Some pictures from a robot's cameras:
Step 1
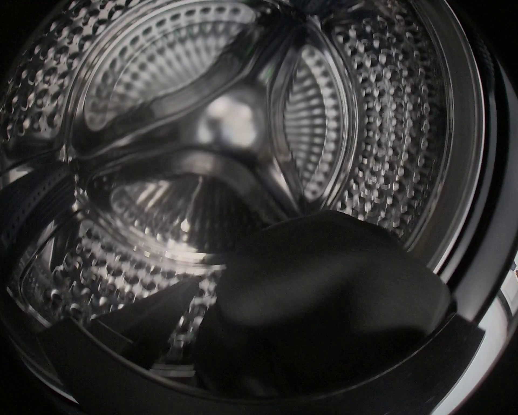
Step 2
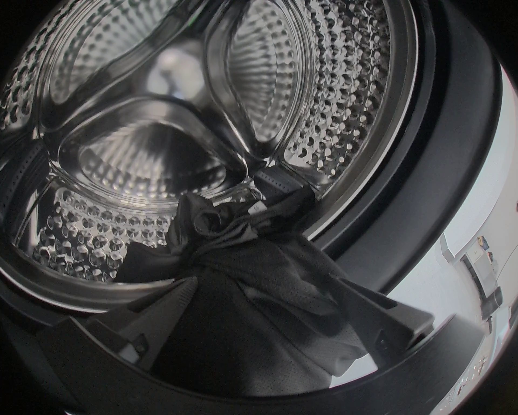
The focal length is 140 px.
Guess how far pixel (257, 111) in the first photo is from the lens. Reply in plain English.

It's roughly 15.0 cm from the lens.

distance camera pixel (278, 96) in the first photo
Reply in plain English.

Roughly 15.2 cm.

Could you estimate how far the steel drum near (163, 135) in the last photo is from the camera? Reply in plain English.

17.6 cm from the camera.

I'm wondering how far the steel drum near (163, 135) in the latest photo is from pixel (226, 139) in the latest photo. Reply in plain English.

approx 10.9 cm

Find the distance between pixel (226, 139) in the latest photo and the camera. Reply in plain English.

About 23.3 cm from the camera.

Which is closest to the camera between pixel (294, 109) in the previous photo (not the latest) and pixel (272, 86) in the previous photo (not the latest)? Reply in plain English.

The nearer one is pixel (272, 86) in the previous photo (not the latest).

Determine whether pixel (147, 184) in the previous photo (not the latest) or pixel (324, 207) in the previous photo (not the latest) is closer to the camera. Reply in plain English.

The nearer one is pixel (147, 184) in the previous photo (not the latest).

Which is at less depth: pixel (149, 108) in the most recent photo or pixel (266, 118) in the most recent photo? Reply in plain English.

Going with pixel (149, 108) in the most recent photo.

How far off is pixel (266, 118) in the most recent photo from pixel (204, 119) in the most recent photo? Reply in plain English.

13.0 cm or so.

